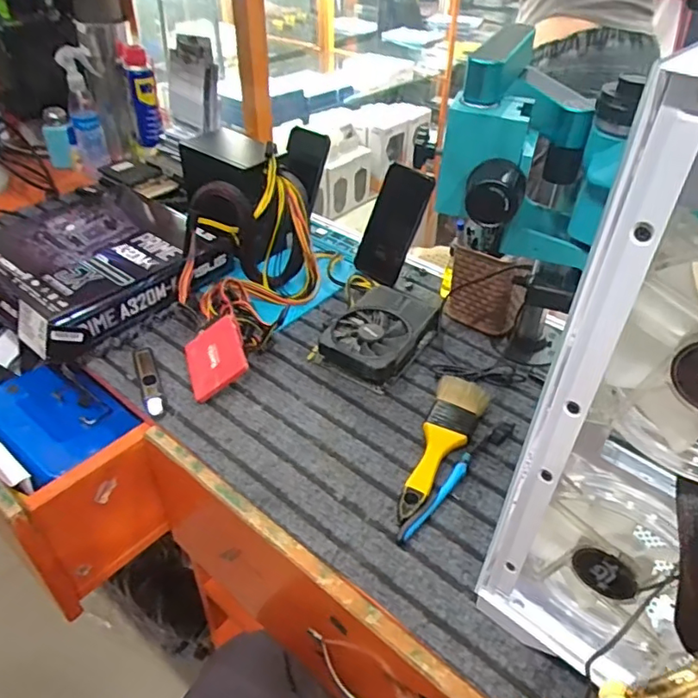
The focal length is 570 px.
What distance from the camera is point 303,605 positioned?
0.724 metres

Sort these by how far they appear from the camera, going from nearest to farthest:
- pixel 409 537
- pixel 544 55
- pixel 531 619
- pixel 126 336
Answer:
1. pixel 531 619
2. pixel 409 537
3. pixel 126 336
4. pixel 544 55

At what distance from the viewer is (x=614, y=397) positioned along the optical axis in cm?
30.1

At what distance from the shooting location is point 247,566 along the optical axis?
854mm

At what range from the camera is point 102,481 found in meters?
0.613

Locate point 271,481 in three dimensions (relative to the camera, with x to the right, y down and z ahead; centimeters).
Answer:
(-7.6, 12.9, 55.6)

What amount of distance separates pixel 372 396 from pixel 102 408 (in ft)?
1.184

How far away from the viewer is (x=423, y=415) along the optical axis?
62.8 centimetres

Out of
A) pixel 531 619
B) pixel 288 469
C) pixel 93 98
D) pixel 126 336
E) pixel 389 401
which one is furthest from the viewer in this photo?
pixel 93 98

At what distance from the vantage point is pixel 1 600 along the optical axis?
1239 mm

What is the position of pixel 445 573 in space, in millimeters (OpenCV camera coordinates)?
(83, 193, 488)

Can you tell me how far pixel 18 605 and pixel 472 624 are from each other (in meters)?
1.165

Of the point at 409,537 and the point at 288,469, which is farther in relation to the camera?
the point at 288,469

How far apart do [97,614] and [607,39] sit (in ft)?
5.530

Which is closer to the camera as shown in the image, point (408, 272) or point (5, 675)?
point (408, 272)

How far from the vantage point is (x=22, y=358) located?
0.870 m

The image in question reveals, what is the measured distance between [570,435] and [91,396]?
60.7cm

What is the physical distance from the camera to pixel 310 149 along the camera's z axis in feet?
2.826

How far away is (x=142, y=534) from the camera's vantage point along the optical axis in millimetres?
700

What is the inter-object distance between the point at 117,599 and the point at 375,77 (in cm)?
127.9

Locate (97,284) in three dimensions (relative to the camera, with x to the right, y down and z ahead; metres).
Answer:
(-0.320, -0.082, 0.722)

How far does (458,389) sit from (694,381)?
0.379m

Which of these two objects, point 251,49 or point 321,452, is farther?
point 251,49
